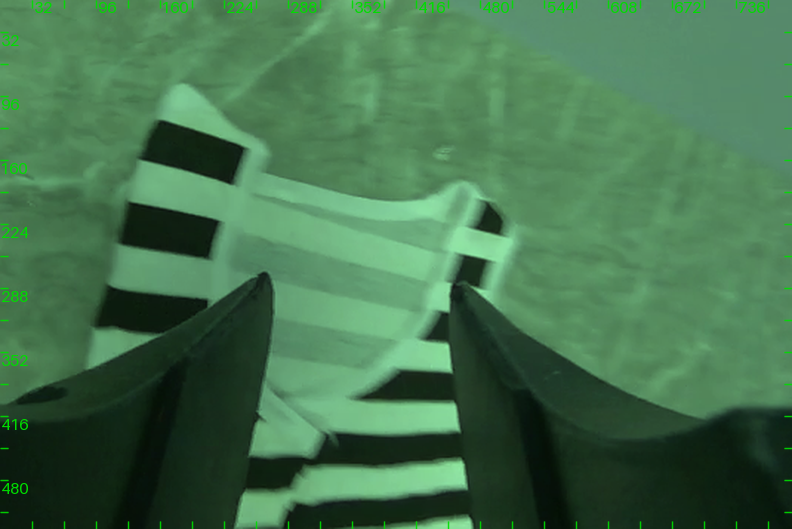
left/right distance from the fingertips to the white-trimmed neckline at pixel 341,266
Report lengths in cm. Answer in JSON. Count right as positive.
{"right_cm": -1.9}
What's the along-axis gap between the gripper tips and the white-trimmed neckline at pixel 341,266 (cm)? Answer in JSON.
{"value_cm": 11.0}
